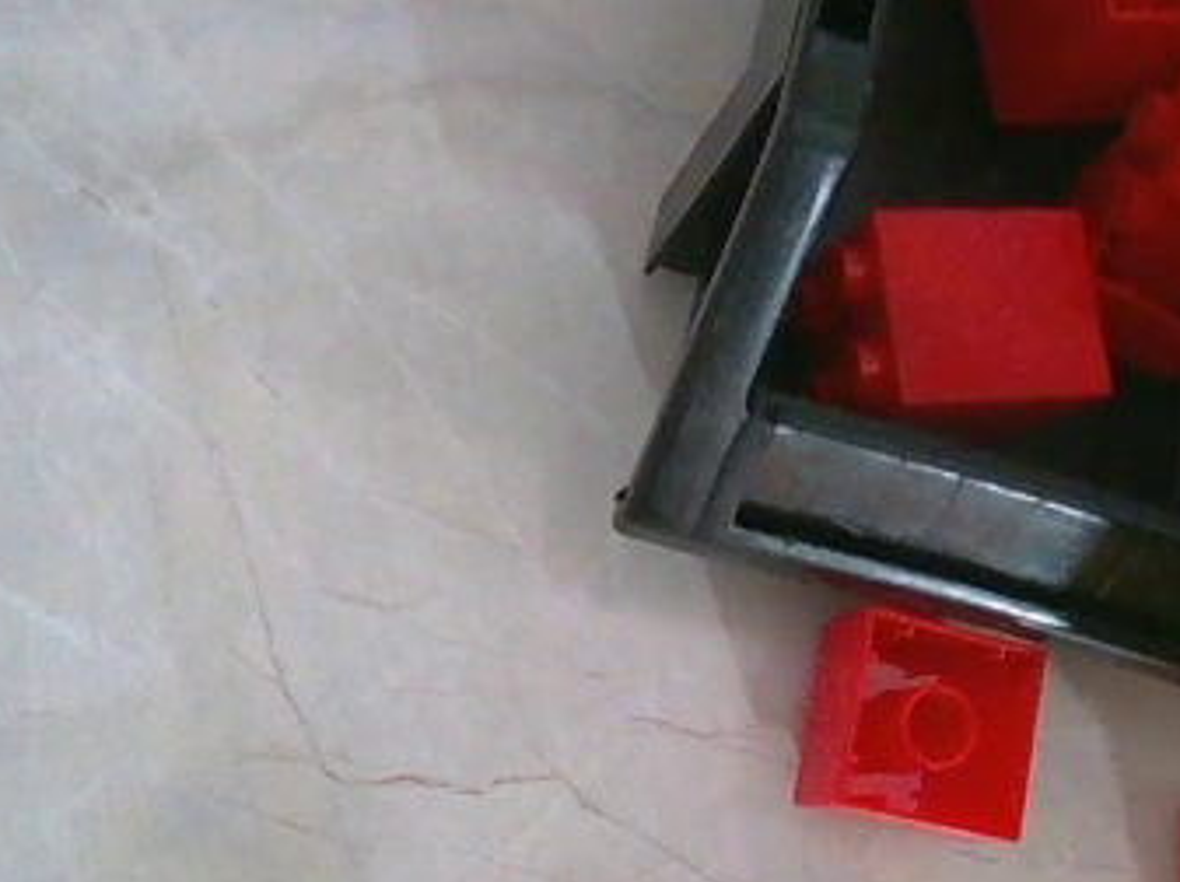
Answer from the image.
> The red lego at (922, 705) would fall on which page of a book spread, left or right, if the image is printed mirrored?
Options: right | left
left
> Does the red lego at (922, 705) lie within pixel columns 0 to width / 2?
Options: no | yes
no
